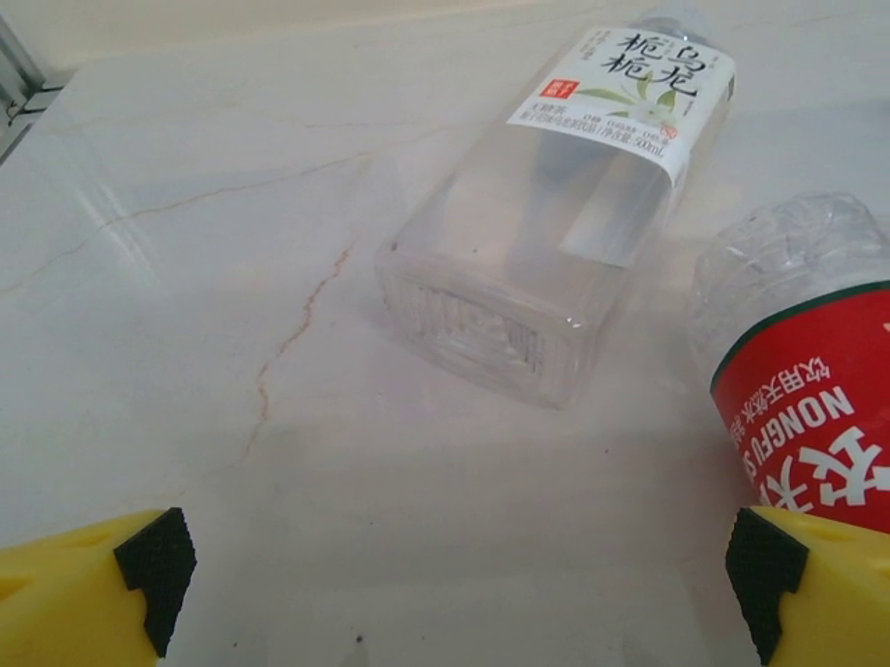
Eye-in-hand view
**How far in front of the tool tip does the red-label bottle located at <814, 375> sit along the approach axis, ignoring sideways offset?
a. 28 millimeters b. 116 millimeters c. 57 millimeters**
a

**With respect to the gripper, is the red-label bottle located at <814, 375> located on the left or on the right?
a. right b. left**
a

